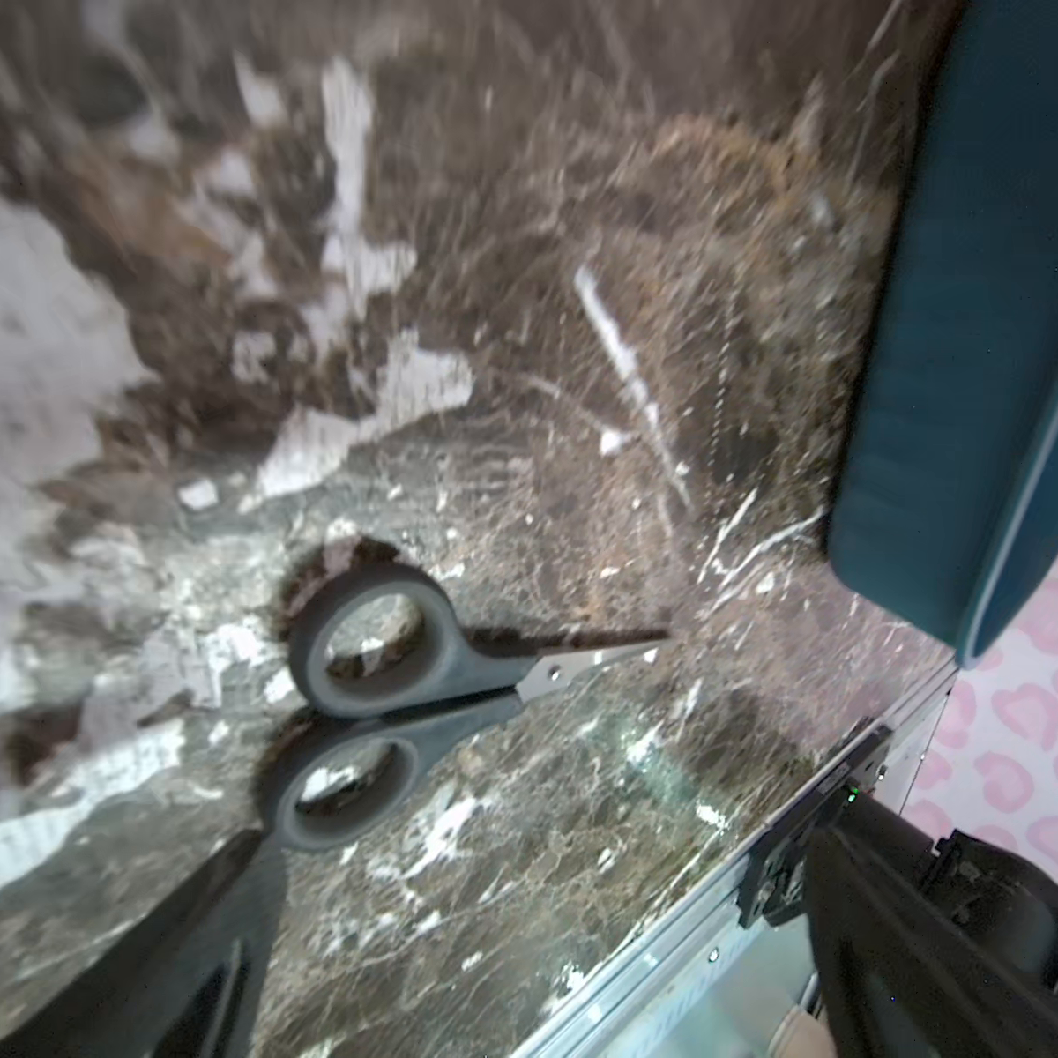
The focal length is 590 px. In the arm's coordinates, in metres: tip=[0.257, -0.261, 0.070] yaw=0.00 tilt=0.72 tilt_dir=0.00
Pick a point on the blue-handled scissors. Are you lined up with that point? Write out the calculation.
Blue-handled scissors: at (410, 711)
Where the gripper would land if it went straight down: (386, 688)
Gap right in the picture ≈ 0.005 m
Gap up in the picture ≈ -0.010 m
Picture right, in the arm's axes = (cos(yaw), sin(yaw)) = (cos(0.00), sin(0.00)) = (1.000, 0.000)
Picture up, in the arm's axes = (-sin(yaw), cos(yaw)) = (0.000, 1.000)
Move = gap right × picture right + gap up × picture up = 0.005 × (1.000, 0.000) + (-0.010) × (0.000, 1.000) = (0.005, -0.010) m
Target = tip + move = (0.257, -0.261) + (0.005, -0.010) = (0.262, -0.271) m
Length of the move = √(0.005² + (-0.010)²) = 0.011 m
Lined up (within 0.02 m)? 0.011 < 0.02, so yes
